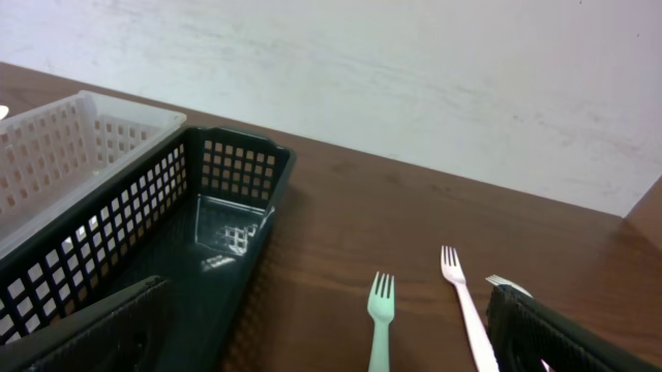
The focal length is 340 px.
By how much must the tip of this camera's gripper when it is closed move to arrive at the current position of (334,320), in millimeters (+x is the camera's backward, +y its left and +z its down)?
(-200, -6, 85)

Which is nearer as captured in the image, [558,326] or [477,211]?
[558,326]

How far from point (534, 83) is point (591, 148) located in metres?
0.159

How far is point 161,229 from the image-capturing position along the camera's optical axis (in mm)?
338

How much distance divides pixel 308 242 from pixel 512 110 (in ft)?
1.305

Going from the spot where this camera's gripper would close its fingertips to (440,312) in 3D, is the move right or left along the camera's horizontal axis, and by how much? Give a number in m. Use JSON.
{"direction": "right", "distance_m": 0.110}

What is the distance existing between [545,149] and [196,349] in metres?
0.587

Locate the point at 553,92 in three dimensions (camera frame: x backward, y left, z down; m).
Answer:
(-0.513, -0.348, -0.142)

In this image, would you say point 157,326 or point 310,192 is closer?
point 157,326

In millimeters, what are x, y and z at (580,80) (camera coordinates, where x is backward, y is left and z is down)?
(-500, -380, -157)

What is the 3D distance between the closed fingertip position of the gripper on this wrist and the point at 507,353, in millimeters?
48

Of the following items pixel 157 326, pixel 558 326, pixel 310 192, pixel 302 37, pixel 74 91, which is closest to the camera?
pixel 558 326

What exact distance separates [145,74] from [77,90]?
4.64 inches

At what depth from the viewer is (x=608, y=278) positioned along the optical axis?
1.426 ft

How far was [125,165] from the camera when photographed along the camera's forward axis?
0.271 meters

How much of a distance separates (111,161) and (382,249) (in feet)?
1.085

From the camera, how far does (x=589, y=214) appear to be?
23.07 inches

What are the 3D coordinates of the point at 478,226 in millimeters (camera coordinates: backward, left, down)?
(-477, -214, 60)

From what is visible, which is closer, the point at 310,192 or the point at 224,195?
the point at 224,195

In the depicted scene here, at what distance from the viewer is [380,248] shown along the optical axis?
0.391 m

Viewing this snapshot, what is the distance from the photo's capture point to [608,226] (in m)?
0.564

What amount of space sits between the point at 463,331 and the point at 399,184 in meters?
0.264

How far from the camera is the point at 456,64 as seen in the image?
507 millimetres

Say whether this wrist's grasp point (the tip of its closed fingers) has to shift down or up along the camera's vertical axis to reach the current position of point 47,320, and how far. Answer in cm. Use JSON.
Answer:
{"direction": "down", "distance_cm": 5.1}

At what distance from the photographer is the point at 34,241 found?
190 mm

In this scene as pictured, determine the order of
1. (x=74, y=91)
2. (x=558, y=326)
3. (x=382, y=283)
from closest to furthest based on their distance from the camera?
(x=558, y=326)
(x=382, y=283)
(x=74, y=91)

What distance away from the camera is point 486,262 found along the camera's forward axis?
1.345ft
